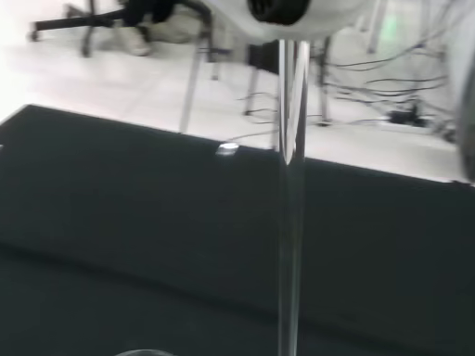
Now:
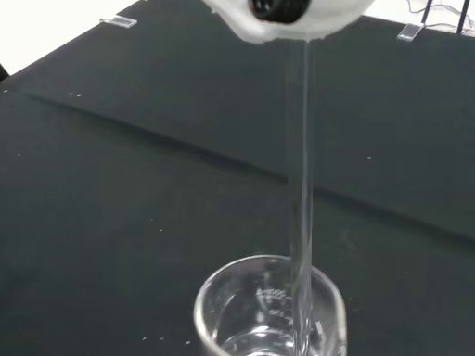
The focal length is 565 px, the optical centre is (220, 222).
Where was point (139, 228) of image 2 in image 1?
[29, 335]
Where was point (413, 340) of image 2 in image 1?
out of view
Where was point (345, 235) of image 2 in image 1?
[193, 320]
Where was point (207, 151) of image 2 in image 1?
[78, 262]
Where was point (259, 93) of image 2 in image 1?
[115, 207]
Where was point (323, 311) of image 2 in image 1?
out of view
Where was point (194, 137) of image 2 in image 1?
[65, 251]
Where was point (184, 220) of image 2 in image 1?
[66, 323]
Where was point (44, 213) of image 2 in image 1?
out of view
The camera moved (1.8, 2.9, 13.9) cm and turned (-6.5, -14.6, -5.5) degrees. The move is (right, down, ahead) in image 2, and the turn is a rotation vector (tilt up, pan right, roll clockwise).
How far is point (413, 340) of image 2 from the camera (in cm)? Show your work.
Same point in image 1: out of view, so can't triangulate
Depth by eye ≈ 35.6 cm
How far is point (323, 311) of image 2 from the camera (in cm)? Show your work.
Same point in image 1: out of view, so can't triangulate
Depth by eye ≈ 27.0 cm
